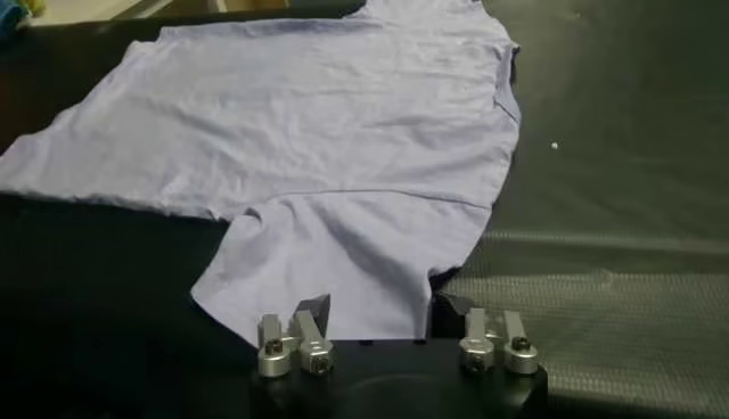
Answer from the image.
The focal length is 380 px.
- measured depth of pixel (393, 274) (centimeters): 25
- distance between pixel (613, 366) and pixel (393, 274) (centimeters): 13
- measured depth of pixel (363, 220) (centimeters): 27
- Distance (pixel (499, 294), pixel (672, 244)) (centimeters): 12
